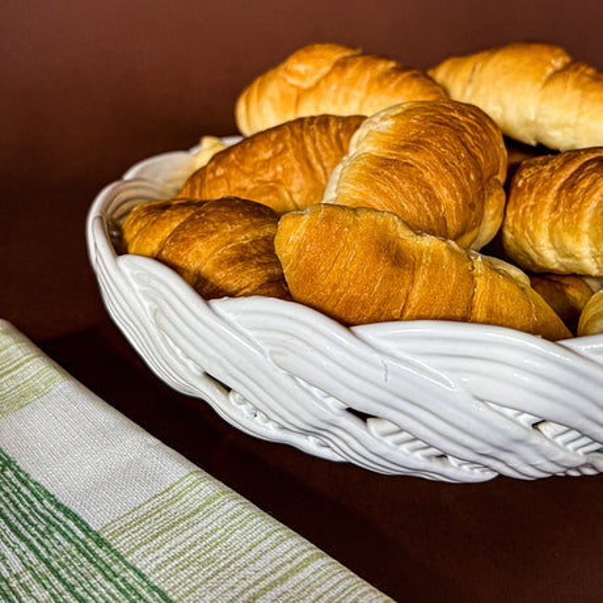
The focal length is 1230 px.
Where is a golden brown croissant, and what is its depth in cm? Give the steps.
Pixel: (400, 274)
Edges: (274, 240), (570, 334)
Span in pixels = sqrt((570 - 274)^2 + (334 - 240)^2) = 311 px
Real span ≈ 11.0 cm
Depth = focal length * real span / span in pixels = 1230 * 11.0 / 311 = 43.5 cm
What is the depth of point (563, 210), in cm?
50.0
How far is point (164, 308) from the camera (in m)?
0.456
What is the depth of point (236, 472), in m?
0.484
